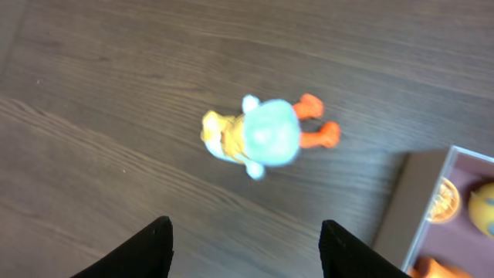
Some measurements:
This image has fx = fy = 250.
Q1. After a 8 centimetres push forward along its pointing axis, is the end effector still shy of the round toy at (481, 204)? Yes or no?
A1. yes

Q2. Measure the sideways offset of the round toy at (481, 204) from the jaws. Answer in cm. Number only. Count right as positive.
A2. 23.6

